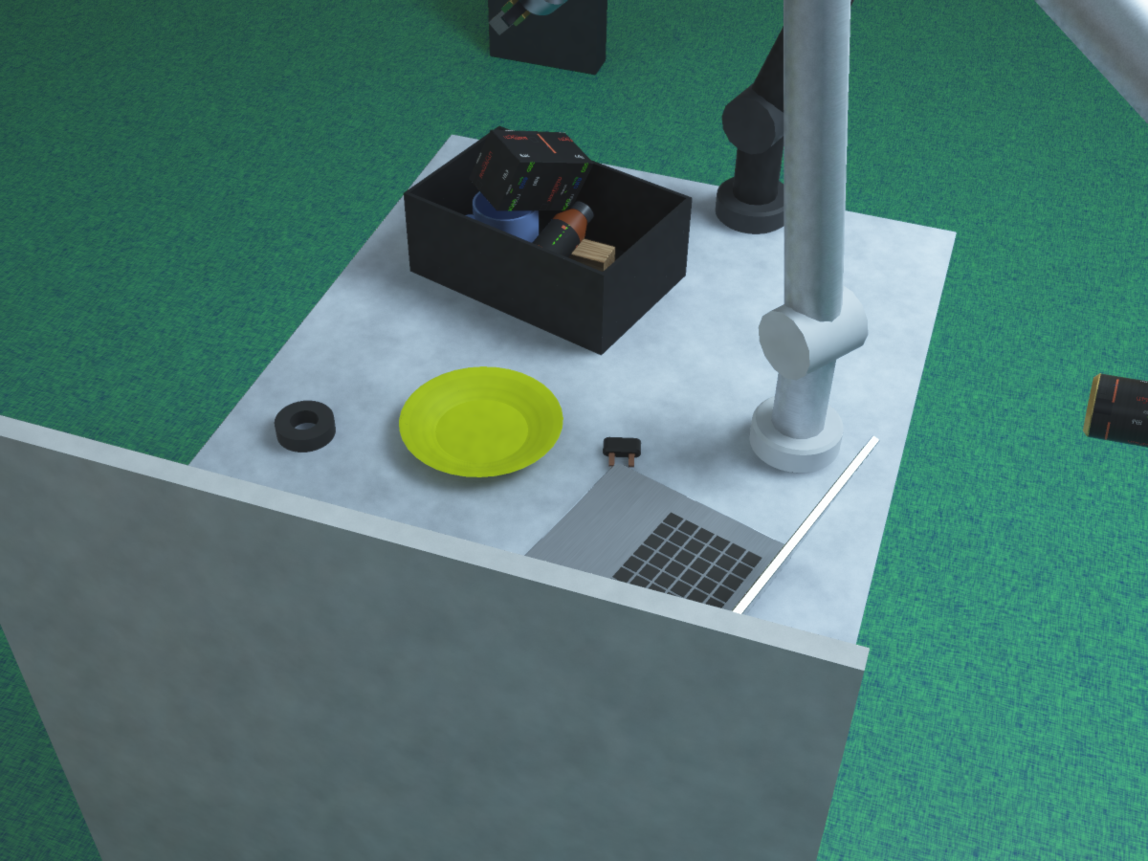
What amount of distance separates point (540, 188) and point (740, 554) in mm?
554

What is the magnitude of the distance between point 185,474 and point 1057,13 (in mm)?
732

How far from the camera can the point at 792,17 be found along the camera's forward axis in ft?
4.035

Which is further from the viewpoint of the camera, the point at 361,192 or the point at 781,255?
the point at 361,192

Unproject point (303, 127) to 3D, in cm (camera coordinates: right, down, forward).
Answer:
(-74.5, -83.4, 375.6)

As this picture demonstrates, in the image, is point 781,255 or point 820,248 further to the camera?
point 781,255

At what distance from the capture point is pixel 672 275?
1.743m

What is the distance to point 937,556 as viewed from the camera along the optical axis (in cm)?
261.7

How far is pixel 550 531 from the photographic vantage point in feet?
4.687

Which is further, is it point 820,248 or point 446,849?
point 820,248

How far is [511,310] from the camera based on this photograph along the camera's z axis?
1.709 metres

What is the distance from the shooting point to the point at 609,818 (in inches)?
44.74

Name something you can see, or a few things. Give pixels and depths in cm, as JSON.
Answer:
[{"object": "plug", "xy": [622, 449], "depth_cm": 152.0}, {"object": "box", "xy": [530, 170], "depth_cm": 165.2}]

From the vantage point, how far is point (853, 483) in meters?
1.503

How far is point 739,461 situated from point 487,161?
19.26 inches

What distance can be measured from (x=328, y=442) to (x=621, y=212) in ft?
1.671

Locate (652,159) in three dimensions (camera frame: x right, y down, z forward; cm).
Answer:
(21.2, -72.7, 365.5)

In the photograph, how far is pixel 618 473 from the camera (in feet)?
4.900
